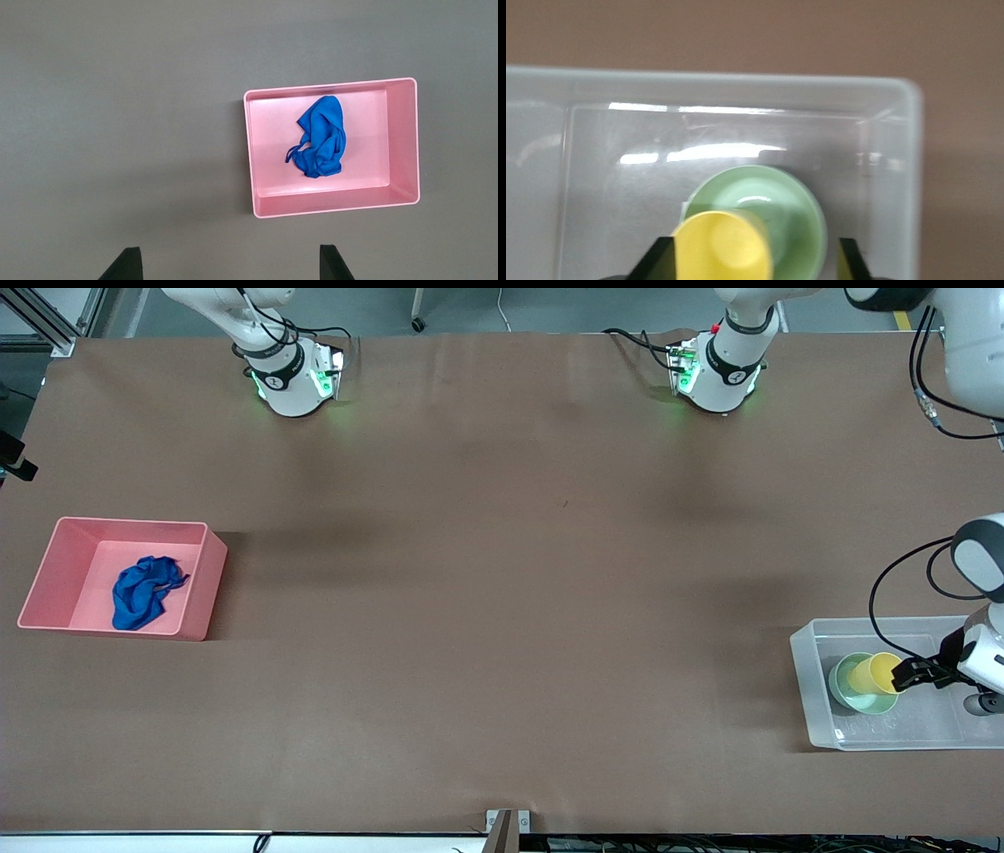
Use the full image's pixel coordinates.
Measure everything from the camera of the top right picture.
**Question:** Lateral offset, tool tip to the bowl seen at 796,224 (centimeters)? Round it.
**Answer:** right by 3 centimeters

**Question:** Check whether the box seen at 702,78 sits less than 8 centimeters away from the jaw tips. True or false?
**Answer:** false

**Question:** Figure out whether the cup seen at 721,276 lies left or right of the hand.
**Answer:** left

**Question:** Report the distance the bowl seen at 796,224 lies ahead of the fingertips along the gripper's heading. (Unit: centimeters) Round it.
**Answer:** 17 centimeters

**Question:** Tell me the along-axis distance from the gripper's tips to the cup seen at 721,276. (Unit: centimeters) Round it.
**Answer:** 14 centimeters

